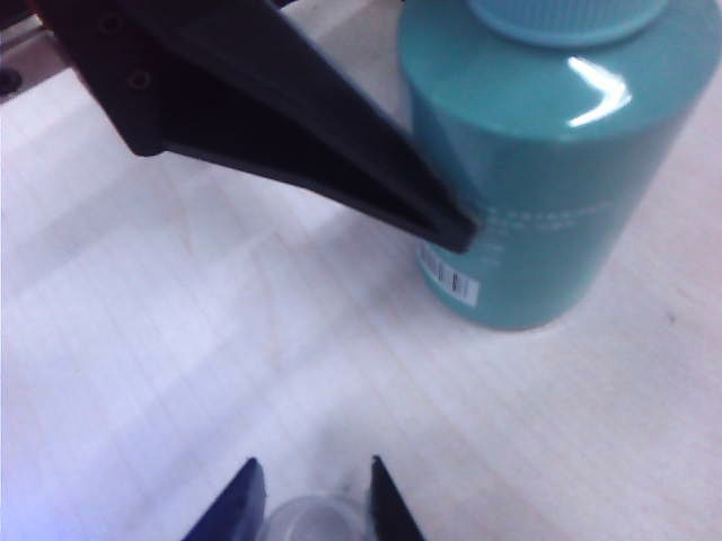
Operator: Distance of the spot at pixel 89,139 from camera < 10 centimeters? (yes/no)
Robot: No
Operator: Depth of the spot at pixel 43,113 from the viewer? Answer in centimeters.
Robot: 18.9 centimeters
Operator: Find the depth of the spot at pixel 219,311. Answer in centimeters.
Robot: 14.3 centimeters
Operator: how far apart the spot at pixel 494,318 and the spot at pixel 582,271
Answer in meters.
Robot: 0.023 meters
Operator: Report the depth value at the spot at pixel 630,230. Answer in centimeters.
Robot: 13.6 centimeters
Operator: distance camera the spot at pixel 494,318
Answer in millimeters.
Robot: 124 millimeters
